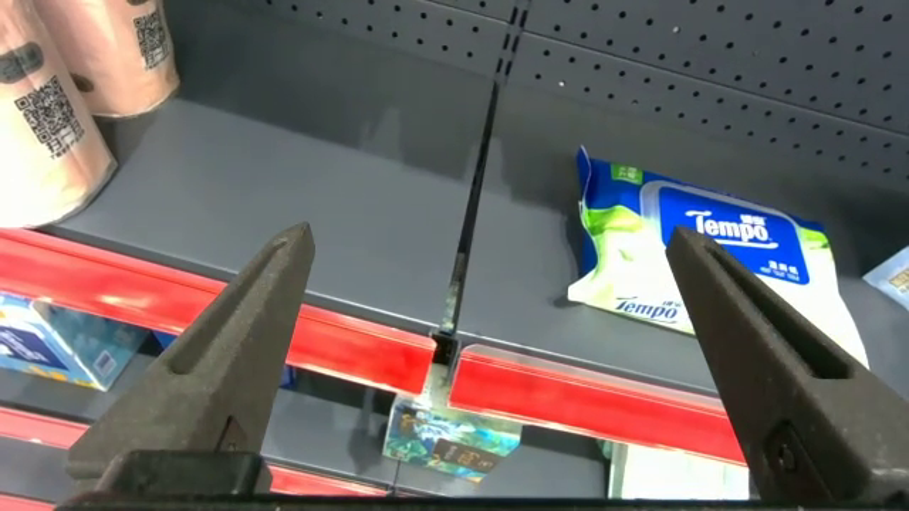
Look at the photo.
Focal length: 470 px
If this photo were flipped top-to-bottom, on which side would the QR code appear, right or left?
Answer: left
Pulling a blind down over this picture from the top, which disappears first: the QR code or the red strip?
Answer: the QR code
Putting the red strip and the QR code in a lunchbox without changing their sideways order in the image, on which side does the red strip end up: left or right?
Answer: right
